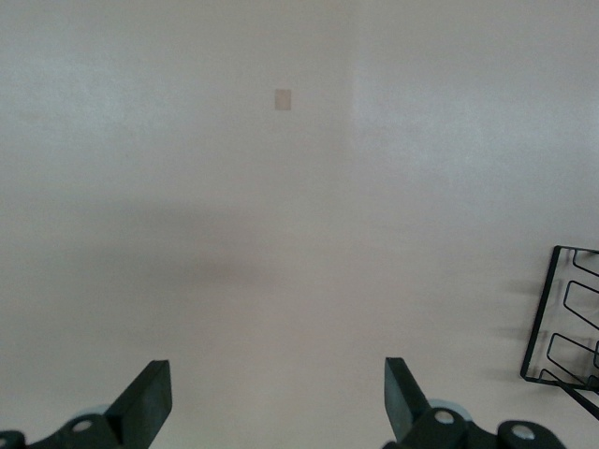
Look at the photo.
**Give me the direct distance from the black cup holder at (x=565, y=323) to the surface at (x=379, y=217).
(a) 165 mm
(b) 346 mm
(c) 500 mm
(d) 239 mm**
(b) 346 mm

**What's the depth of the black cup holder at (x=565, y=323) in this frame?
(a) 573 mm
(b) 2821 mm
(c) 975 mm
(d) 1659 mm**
(a) 573 mm

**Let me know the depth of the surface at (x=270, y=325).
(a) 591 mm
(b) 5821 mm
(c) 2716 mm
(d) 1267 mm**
(a) 591 mm

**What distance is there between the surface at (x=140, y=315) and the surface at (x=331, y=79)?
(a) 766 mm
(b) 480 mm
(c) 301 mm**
(b) 480 mm

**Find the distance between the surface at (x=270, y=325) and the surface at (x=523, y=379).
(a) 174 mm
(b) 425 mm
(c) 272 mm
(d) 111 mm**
(b) 425 mm

